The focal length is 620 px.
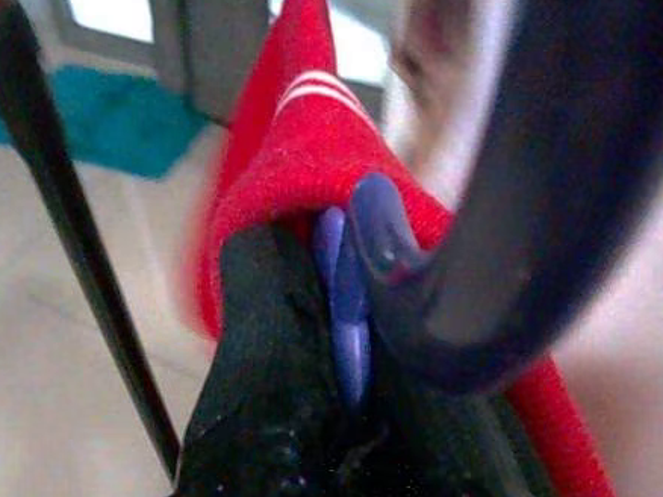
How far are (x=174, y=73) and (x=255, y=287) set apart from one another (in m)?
1.17

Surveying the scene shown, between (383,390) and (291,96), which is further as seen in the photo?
(291,96)

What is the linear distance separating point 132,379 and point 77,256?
13.5 centimetres

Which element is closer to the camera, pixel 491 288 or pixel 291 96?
pixel 491 288

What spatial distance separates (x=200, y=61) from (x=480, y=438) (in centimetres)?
114.0

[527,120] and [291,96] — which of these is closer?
[527,120]

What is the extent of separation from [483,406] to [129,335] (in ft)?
1.33

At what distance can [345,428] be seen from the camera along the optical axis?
65mm

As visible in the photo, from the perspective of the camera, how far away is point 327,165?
0.09m

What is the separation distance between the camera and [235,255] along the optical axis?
0.258ft

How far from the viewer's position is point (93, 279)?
386mm

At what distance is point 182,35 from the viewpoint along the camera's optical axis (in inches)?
42.56

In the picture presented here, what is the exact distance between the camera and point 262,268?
0.07m

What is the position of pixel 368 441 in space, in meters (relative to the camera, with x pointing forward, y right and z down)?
(0.065, 0.004, 0.020)

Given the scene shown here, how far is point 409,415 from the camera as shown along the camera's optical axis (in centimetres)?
6.7

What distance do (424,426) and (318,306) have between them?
17mm

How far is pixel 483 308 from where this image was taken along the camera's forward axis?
0.07 meters

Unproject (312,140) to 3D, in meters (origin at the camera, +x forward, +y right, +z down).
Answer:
(0.100, -0.003, -0.018)

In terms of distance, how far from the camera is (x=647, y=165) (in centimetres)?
5.8

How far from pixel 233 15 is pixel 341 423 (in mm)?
1053

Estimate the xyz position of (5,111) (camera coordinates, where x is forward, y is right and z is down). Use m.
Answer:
(0.288, -0.163, -0.068)
